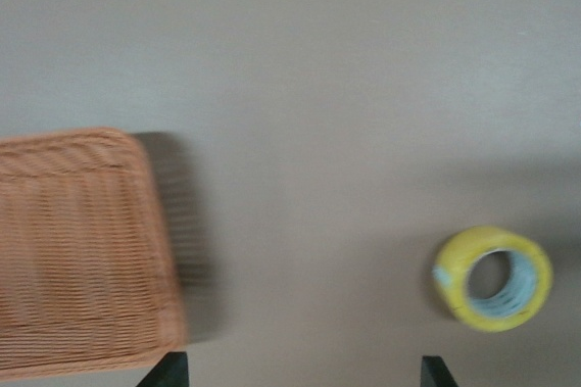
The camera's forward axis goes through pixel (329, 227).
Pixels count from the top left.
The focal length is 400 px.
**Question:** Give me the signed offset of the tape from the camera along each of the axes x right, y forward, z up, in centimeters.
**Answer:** [19.1, 43.6, -9.4]

